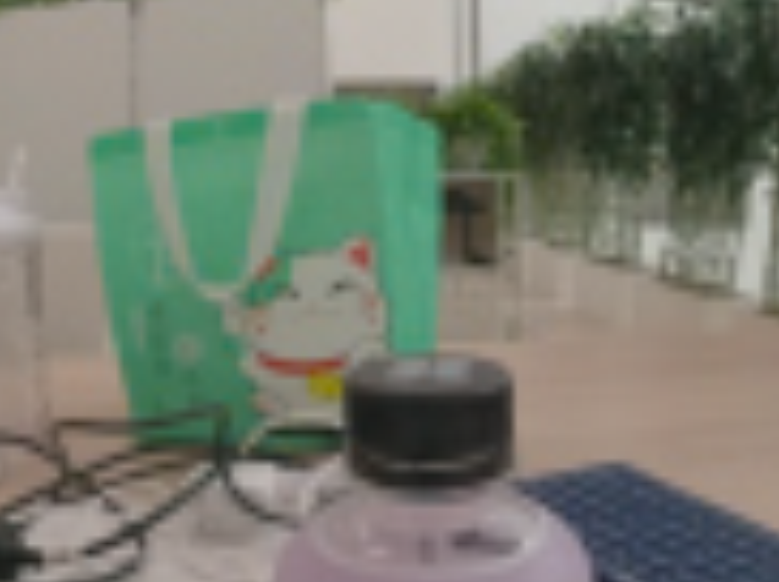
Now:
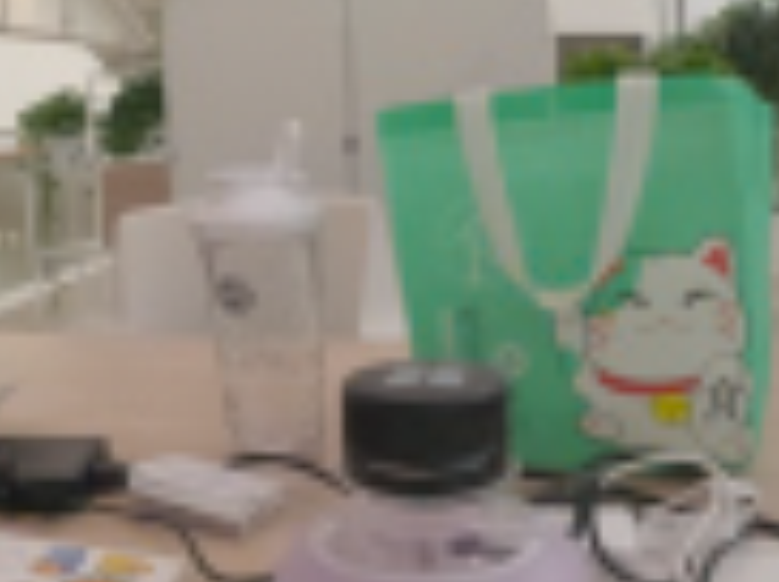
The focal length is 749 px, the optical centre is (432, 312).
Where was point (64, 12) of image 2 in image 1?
out of view
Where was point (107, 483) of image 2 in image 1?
out of view
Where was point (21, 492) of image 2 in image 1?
out of view
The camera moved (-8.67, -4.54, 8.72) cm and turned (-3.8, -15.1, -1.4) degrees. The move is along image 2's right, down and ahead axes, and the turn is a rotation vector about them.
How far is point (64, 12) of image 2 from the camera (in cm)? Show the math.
Match in image 1: out of view, so can't triangulate
Depth ≈ 533.8 cm
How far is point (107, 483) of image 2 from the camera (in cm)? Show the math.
Match in image 1: out of view, so can't triangulate
Depth ≈ 48.7 cm
